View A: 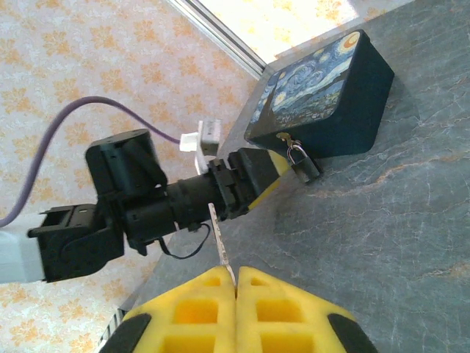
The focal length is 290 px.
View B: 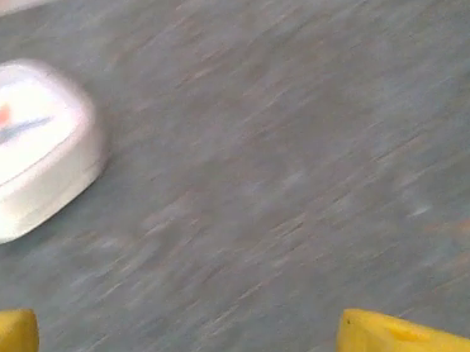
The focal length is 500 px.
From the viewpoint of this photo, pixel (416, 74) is 29.5 cm away.
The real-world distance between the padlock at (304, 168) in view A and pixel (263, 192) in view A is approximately 7.8 cm.
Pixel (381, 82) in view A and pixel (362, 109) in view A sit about 5.4 cm from each other.
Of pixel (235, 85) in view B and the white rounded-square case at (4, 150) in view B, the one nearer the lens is the white rounded-square case at (4, 150) in view B.
